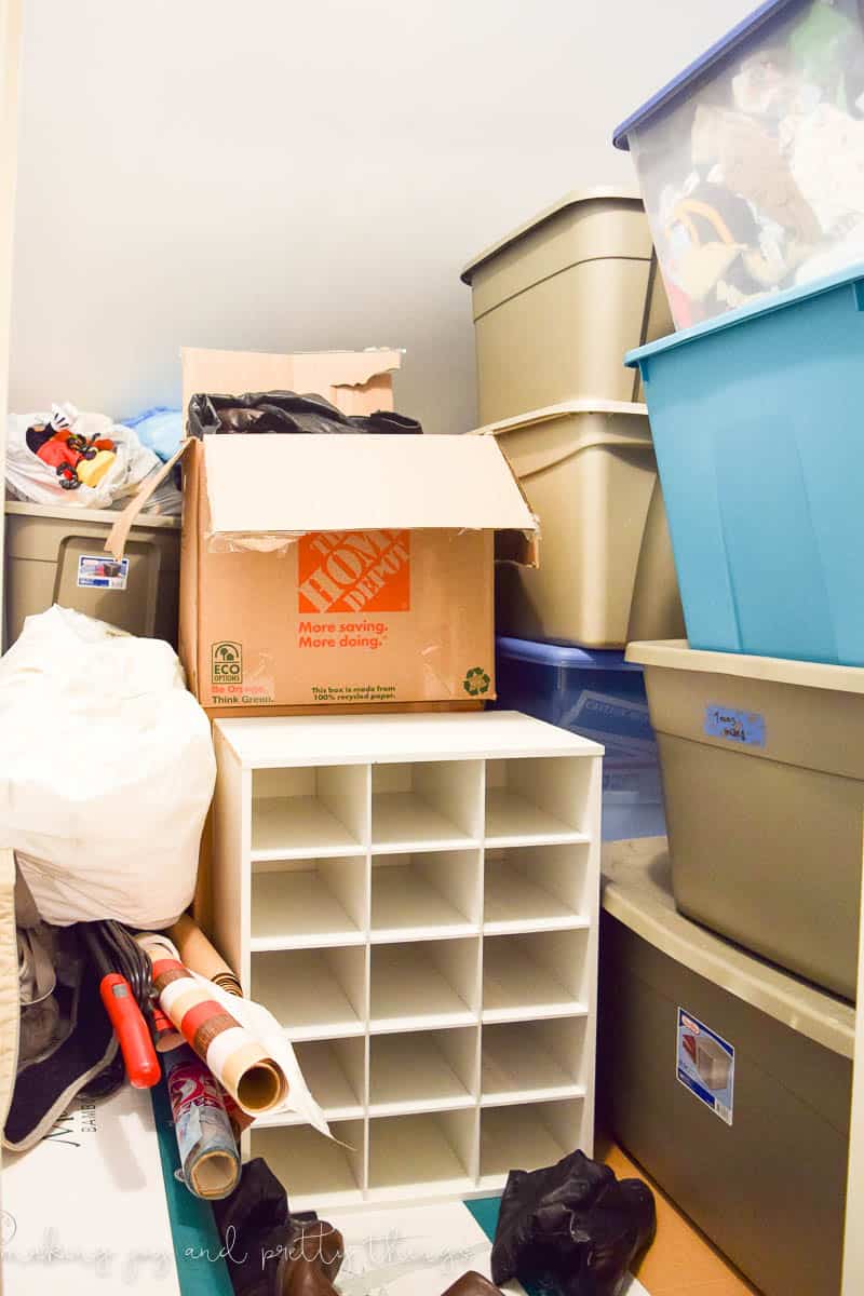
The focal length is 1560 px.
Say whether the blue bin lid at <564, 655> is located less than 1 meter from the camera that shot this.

No.

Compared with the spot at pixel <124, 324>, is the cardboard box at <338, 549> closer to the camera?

Yes.

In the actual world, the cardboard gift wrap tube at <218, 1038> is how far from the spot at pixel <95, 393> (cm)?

About 158.6 centimeters, straight-line.

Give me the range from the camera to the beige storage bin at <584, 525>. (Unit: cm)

About 278.1 centimeters.

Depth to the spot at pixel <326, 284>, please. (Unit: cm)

Close to 335.1 centimeters.

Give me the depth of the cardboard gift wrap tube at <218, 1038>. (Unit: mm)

Depth: 2227 millimeters.

